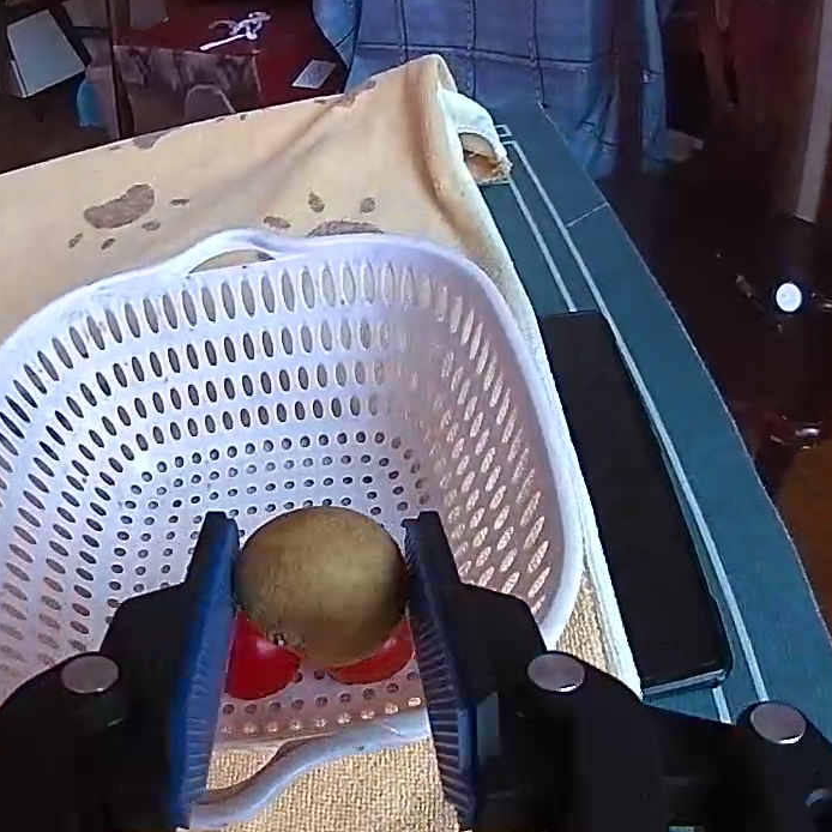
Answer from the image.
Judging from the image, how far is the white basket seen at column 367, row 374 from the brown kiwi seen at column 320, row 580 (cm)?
15.7 centimetres

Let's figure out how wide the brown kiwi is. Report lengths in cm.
2.7 centimetres

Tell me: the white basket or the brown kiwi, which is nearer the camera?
the brown kiwi

